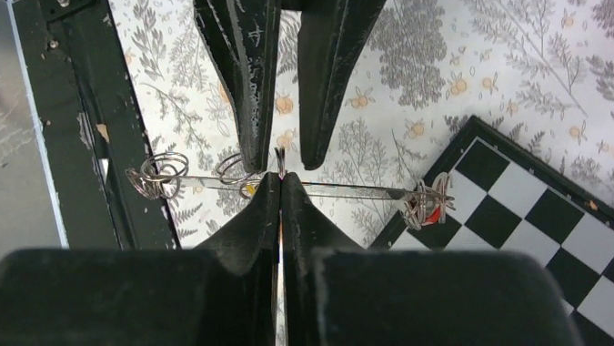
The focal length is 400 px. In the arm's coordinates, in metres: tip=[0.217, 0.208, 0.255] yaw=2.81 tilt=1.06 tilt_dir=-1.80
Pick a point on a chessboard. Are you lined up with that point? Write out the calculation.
Chessboard: at (525, 213)
Where the gripper would land if it went straight down: (330, 193)
Offset right in the picture: about 0.170 m
Offset up in the picture: about -0.019 m
Picture right, in the arm's axes = (cos(yaw), sin(yaw)) = (cos(2.81), sin(2.81)) = (-0.946, 0.326)
Picture up, in the arm's axes = (-sin(yaw), cos(yaw)) = (-0.326, -0.946)
Move = offset right * picture right + offset up * picture up = 0.170 * (-0.946, 0.326) + (-0.019) * (-0.326, -0.946) = (-0.155, 0.073) m
New position = tip + move = (0.217, 0.208) + (-0.155, 0.073) = (0.062, 0.281) m
Distance to move = sqrt((-0.155)^2 + 0.073^2) = 0.171 m
Lined up (within 0.02 m)? 0.171 >= 0.02, so no
